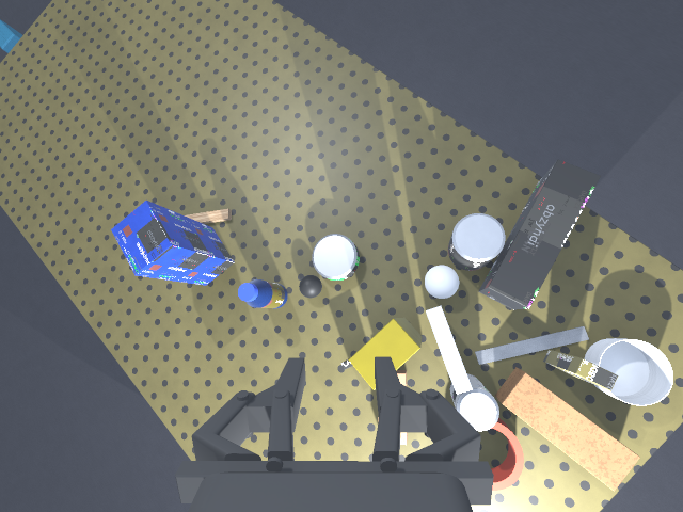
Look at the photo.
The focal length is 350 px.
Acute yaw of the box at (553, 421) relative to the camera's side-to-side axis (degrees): 38
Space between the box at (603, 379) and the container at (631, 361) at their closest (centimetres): 0.9
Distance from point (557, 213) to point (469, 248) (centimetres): 13.5
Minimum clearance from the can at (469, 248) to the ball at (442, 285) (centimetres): 1.2
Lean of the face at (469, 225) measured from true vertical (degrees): 89
